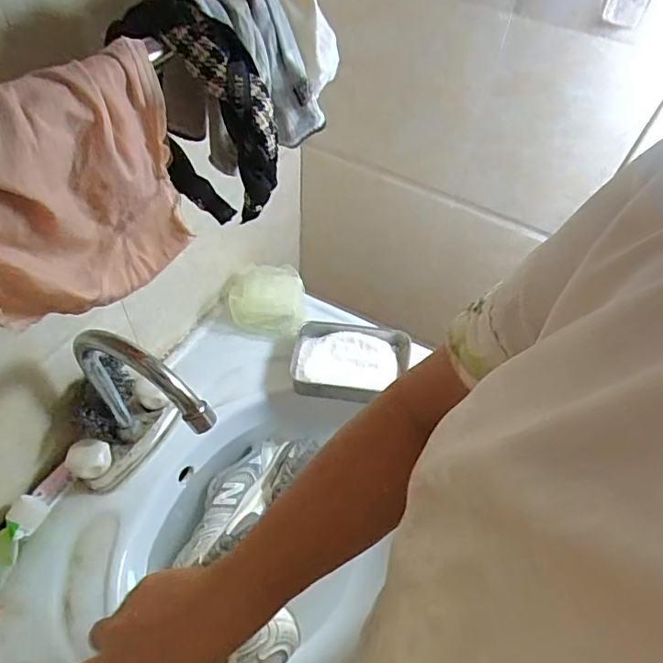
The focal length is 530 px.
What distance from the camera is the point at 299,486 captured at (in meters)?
0.347

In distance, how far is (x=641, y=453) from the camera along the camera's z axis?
14.2cm

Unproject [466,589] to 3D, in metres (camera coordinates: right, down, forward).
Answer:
(0.049, 0.094, 0.186)

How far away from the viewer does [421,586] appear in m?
0.218

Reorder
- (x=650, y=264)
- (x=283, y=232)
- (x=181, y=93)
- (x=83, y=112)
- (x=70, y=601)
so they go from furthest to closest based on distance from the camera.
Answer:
(x=283, y=232), (x=70, y=601), (x=181, y=93), (x=83, y=112), (x=650, y=264)

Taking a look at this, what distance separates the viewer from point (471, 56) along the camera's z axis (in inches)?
21.47

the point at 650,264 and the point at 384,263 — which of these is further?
the point at 384,263

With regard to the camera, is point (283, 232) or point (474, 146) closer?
point (474, 146)

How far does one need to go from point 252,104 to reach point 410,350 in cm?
39.5

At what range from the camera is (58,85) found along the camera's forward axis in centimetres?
29.4

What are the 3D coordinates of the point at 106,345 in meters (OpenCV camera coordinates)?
(-0.183, 0.012, 0.432)

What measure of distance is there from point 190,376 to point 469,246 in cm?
41.8

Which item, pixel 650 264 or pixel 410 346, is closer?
pixel 650 264

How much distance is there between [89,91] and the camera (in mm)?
302

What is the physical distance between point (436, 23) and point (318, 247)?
1.211ft

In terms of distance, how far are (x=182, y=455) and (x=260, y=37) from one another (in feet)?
1.460

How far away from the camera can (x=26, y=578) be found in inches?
20.12

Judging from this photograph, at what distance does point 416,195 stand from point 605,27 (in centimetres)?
28.8

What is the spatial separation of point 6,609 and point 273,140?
49.4cm

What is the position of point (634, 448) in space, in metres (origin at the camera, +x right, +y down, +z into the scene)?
(0.086, 0.033, 0.144)

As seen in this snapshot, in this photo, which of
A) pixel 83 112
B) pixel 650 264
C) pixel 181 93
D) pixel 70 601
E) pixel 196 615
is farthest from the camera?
pixel 70 601

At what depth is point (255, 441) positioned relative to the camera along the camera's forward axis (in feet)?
2.212

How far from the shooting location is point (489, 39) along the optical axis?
1.744 ft
